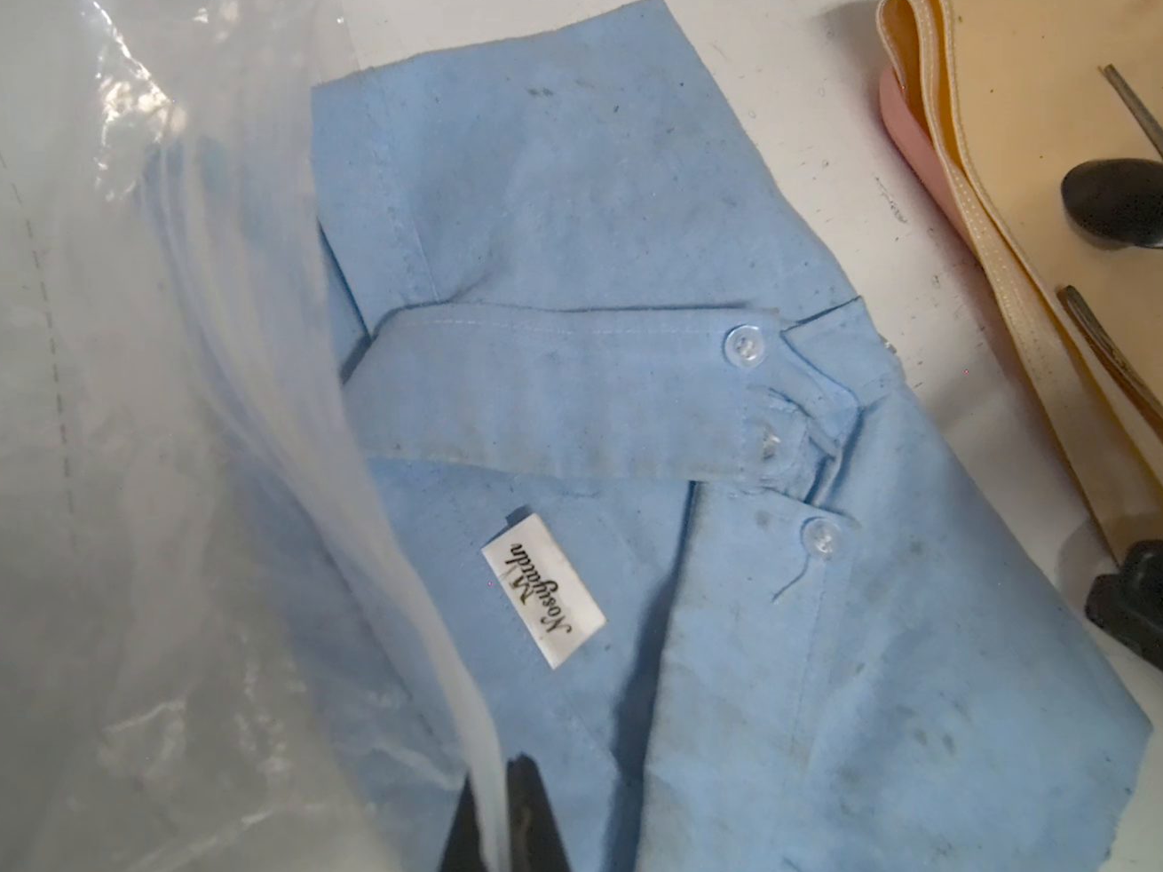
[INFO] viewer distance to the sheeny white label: 5.8in
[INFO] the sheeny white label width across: 0.7in
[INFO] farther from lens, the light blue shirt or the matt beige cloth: The matt beige cloth
